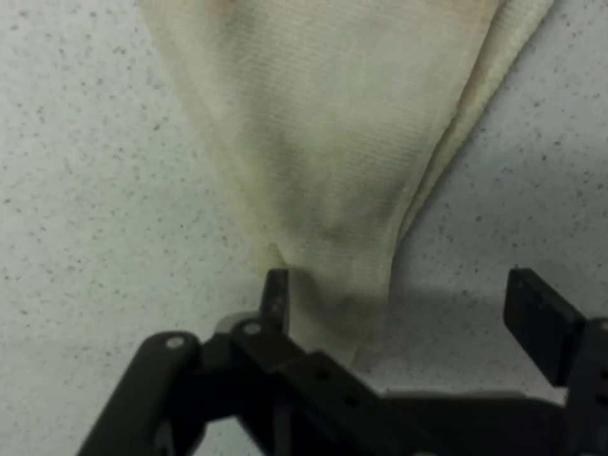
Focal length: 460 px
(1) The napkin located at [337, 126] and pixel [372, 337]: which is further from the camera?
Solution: pixel [372, 337]
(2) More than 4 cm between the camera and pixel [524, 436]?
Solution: yep
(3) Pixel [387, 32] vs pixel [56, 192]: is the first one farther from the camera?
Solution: nope
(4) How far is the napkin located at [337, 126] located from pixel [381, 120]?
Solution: 1.5 cm
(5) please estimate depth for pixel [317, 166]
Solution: 16.4 cm
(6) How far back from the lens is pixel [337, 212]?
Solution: 17.1 cm
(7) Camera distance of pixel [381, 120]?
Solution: 15.6 cm
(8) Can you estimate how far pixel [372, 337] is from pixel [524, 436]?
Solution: 11.3 cm
